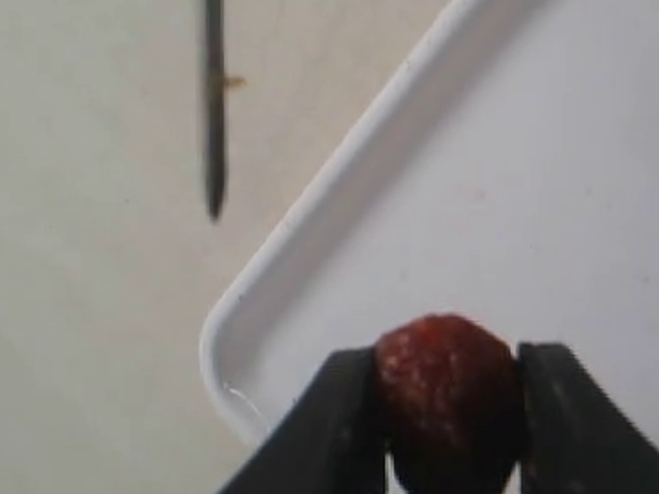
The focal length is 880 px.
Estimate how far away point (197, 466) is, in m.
0.340
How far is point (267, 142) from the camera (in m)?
0.297
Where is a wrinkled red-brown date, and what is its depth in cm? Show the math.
Pixel: (445, 373)
Opposite edges: (388, 434), (522, 409)
Apparent size = √((522 − 388)² + (434 − 409)²) = 136 px
True size ≈ 1.7 cm
Depth = focal length × true size / apparent size = 880 × 1.7 / 136 = 11.0 cm
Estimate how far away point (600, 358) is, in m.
0.264
